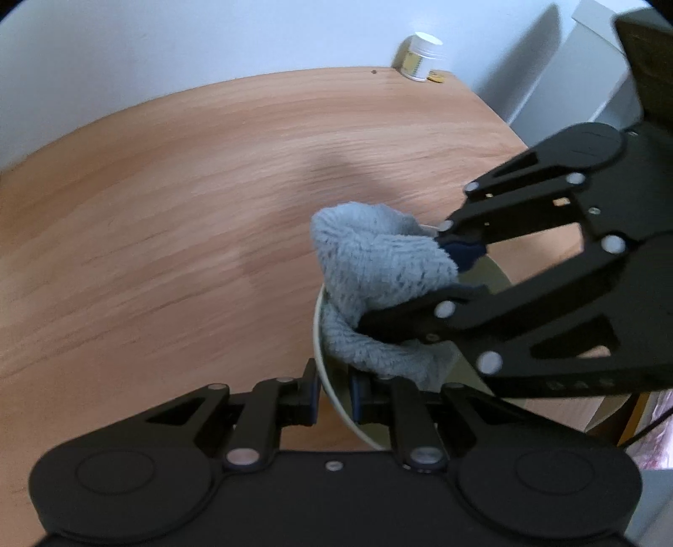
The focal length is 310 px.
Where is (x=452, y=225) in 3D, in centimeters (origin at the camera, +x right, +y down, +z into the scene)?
(4.8, -2.6, 12.5)

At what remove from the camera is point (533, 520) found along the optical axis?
0.033 m

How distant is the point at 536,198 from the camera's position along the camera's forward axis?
3.91 inches

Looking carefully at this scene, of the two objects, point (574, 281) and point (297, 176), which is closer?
point (574, 281)

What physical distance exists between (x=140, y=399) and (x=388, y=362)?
0.464ft

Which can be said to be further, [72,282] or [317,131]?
[317,131]

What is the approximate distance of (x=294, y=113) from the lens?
0.887 feet

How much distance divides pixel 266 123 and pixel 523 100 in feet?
1.814

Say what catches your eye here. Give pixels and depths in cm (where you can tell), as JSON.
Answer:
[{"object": "small white-lidded jar", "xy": [422, 57], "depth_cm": 31.9}, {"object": "white radiator", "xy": [589, 67]}, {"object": "cloth", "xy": [378, 274], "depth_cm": 11.6}, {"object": "pale green bowl", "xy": [496, 282], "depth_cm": 15.0}, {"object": "wooden table", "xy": [189, 219], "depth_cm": 20.1}]

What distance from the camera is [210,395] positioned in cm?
8.6

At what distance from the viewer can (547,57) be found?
40.2 cm

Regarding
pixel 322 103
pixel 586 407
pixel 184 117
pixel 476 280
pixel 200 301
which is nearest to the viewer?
pixel 476 280

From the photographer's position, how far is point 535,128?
1.391ft

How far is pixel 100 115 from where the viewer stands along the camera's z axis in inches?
8.81

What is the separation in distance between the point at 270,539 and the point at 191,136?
0.289 meters

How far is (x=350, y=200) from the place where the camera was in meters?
0.236

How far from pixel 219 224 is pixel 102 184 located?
0.401 ft

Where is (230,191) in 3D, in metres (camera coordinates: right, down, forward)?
(-0.080, -0.071, 0.218)
